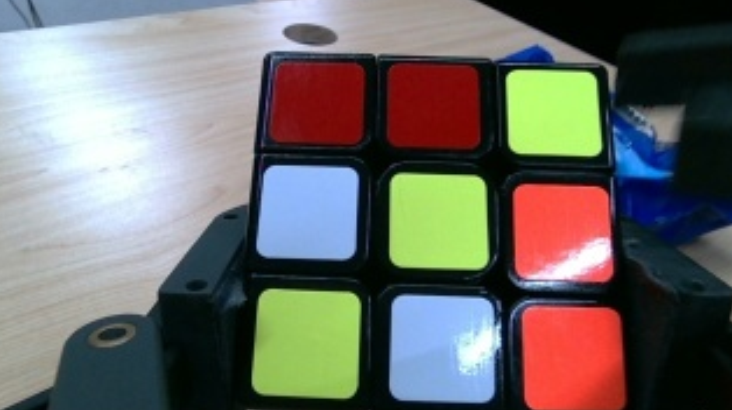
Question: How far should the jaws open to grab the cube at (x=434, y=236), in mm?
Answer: 17 millimetres

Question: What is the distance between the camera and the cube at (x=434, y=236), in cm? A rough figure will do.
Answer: 9 centimetres

